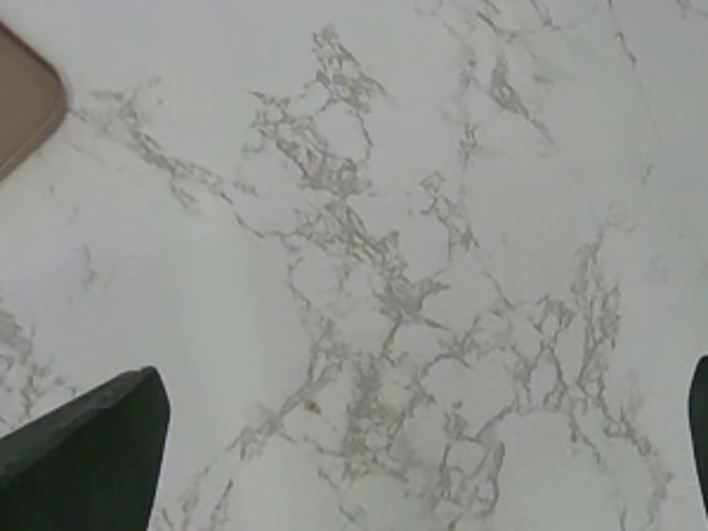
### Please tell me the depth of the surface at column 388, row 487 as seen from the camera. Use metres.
0.399 metres

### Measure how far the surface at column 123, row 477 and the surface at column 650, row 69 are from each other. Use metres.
0.409 metres

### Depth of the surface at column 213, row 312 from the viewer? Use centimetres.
42.1 centimetres

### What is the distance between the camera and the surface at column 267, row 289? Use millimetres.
426 millimetres

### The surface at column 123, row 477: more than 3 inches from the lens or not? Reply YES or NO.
YES

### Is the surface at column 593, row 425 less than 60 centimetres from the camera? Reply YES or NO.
YES

